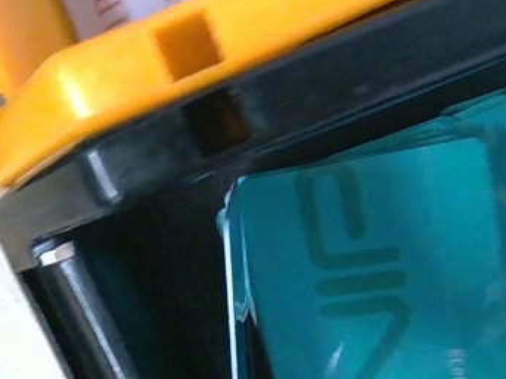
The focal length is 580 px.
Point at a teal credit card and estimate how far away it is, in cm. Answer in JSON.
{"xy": [375, 251], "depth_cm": 12.9}
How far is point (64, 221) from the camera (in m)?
0.087
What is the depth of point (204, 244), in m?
0.143
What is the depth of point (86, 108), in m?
0.069
